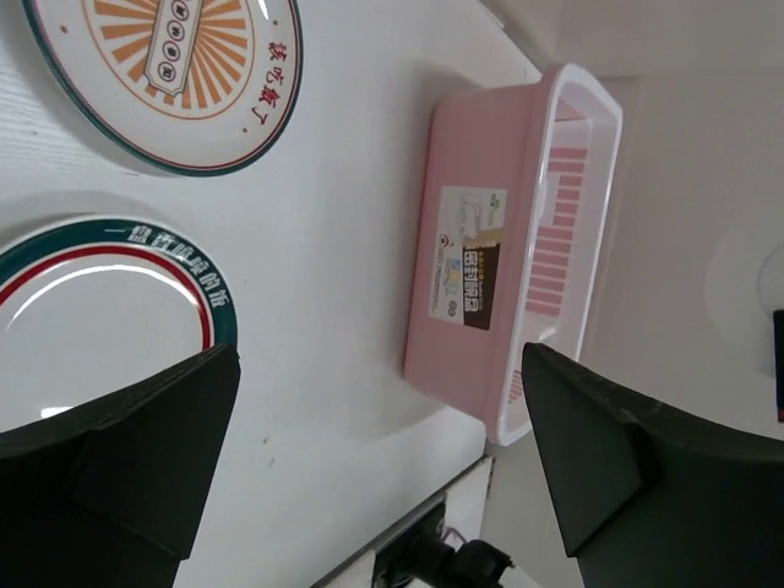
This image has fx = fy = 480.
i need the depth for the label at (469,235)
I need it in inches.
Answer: 20.4
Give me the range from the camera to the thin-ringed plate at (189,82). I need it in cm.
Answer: 30.5
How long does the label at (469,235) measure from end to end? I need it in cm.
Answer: 14.8
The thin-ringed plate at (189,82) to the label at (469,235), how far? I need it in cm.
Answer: 31.0
